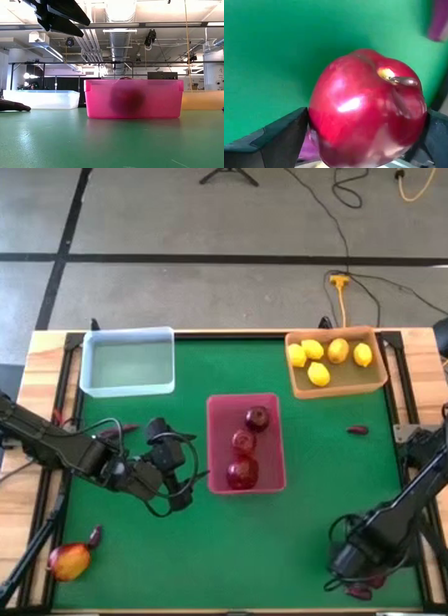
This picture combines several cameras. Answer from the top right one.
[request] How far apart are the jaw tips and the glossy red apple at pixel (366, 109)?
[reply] Around 3 centimeters, I'd say.
